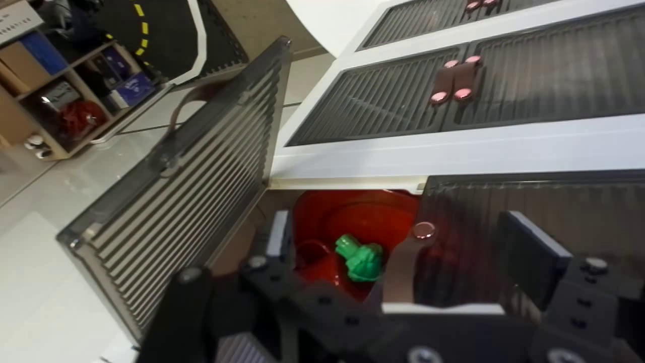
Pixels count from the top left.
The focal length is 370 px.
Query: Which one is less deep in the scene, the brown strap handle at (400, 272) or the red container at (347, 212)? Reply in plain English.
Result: It looks like the brown strap handle is nearer.
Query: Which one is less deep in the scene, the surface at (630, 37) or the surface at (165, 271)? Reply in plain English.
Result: The surface at (165, 271) is closest.
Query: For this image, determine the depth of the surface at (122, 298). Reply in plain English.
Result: I'd estimate 22.0cm.
